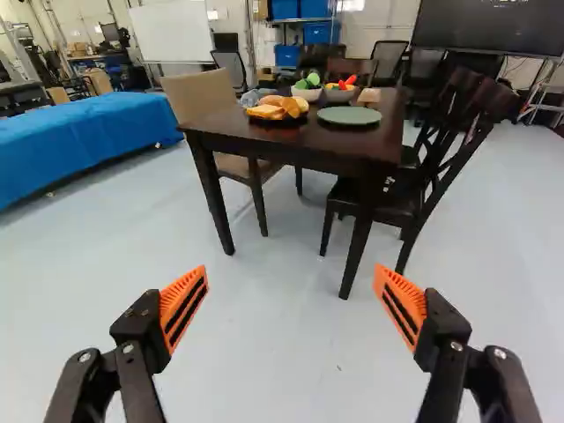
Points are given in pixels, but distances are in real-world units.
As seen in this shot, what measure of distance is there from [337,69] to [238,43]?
3.49 m

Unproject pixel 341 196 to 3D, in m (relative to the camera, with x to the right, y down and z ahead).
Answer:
(0.229, -0.102, 0.923)

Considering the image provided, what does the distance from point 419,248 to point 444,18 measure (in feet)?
10.27

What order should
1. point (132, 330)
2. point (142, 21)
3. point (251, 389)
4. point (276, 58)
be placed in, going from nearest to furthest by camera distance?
point (132, 330)
point (251, 389)
point (276, 58)
point (142, 21)

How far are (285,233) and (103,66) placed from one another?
676.4 centimetres

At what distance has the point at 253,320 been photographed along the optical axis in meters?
0.93

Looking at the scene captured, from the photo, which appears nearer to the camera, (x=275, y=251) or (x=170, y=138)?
(x=275, y=251)

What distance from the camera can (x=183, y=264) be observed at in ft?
3.81

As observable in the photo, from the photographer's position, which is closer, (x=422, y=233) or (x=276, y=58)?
(x=422, y=233)

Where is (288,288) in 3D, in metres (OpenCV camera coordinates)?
(-0.003, 0.341, 1.044)

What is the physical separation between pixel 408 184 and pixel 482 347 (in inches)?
29.11

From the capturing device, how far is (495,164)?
2077 mm

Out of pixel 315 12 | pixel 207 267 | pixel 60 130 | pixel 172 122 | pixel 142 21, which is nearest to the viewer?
pixel 207 267

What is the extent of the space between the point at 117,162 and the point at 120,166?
0.431 ft

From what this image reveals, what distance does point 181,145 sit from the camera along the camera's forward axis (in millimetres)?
2435

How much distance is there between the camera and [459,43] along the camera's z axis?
2.55 metres

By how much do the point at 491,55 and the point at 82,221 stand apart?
4.43 meters

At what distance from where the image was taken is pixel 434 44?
8.824 feet

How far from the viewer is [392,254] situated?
1196mm

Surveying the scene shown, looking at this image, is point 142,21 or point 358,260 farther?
point 142,21

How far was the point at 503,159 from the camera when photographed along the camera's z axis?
2150 mm

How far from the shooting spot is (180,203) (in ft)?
5.22

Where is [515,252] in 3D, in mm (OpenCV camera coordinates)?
(1327, 191, 1203)
